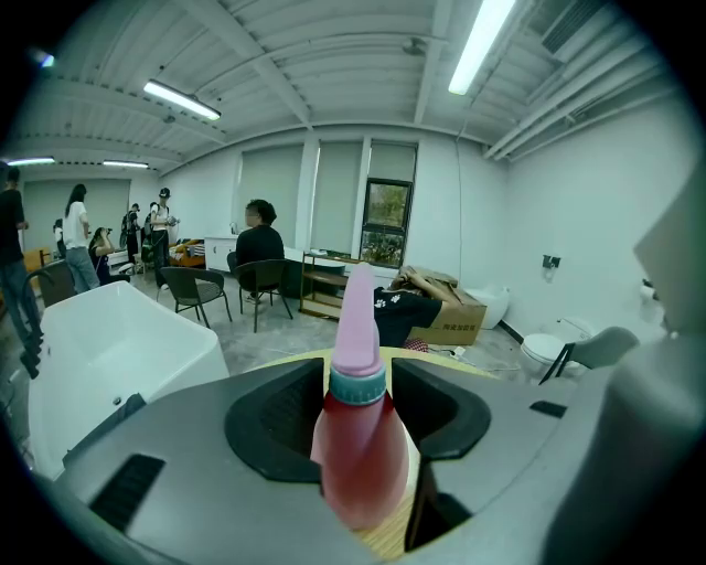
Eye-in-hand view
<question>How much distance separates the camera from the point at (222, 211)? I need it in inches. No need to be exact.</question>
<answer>Looks like 100 in.</answer>
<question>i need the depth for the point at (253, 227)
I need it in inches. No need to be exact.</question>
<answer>50 in from the camera.</answer>
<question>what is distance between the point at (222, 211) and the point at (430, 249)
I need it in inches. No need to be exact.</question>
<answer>They're about 149 in apart.</answer>
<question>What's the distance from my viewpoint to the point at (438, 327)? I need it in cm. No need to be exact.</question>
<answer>The camera is 140 cm from the point at (438, 327).</answer>
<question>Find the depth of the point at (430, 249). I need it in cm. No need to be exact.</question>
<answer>The point at (430, 249) sits about 235 cm away.</answer>
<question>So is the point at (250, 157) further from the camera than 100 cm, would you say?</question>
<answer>Yes.</answer>
